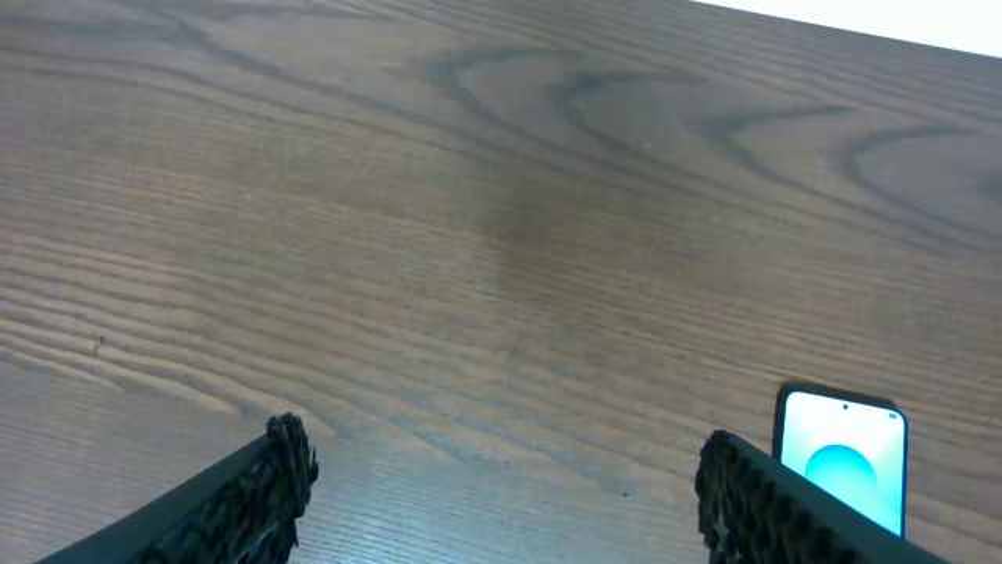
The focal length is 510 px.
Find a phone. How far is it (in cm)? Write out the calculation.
Pixel: (839, 430)
Edges: (774, 443), (906, 470)
Size in the image = sqrt((906 - 774)**2 + (470 - 443)**2) = 135 px
Real size ~ 7.7 cm
Distance = focal length * real size / size in the image = 510 * 7.7 / 135 = 29.1 cm
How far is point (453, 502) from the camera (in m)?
0.296
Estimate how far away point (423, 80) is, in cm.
35.7
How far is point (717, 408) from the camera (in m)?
0.311
